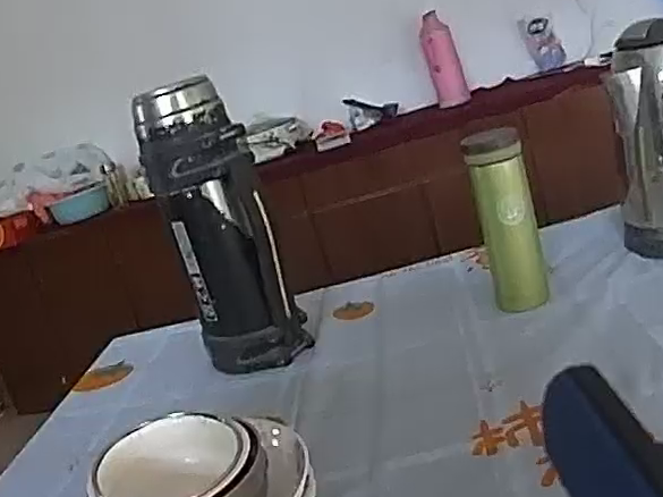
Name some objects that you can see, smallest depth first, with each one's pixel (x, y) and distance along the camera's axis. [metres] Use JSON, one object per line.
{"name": "green bottle", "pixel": [503, 202], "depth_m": 0.673}
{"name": "black thermos", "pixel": [197, 163], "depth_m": 0.735}
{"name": "pink thermos", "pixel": [447, 74], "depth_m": 2.557}
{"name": "light blue bowl", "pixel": [94, 200], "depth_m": 2.814}

